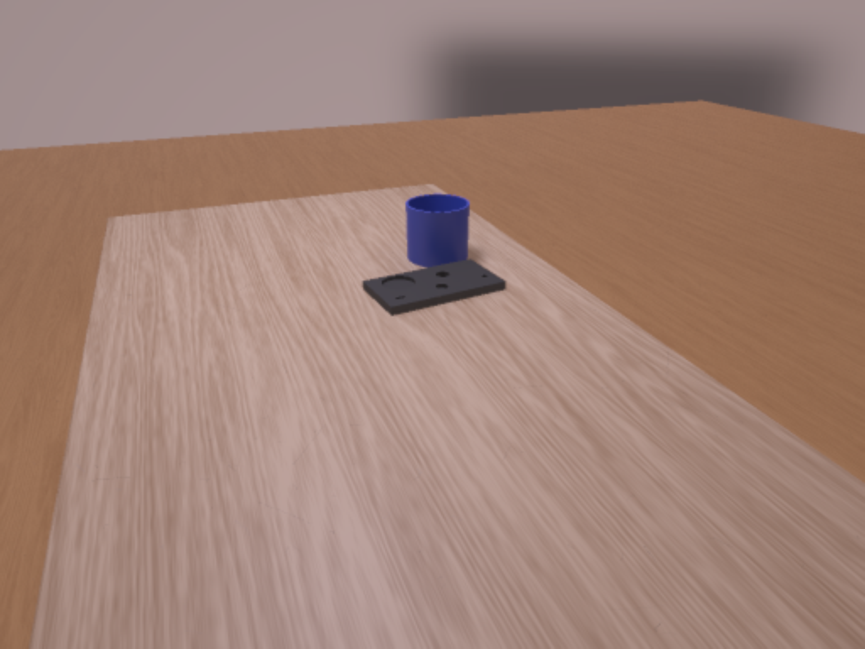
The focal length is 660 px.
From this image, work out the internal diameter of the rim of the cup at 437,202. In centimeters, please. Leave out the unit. 8.4
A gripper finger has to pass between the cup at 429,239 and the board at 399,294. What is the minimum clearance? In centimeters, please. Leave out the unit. 1.2
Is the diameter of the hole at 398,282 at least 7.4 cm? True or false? false
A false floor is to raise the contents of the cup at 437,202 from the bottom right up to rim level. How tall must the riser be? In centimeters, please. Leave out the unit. 7.6
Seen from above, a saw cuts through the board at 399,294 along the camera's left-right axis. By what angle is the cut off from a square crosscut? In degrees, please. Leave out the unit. 62
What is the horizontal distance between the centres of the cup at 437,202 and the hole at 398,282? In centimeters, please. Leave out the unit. 13.2
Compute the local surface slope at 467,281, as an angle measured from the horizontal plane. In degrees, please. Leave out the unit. 2
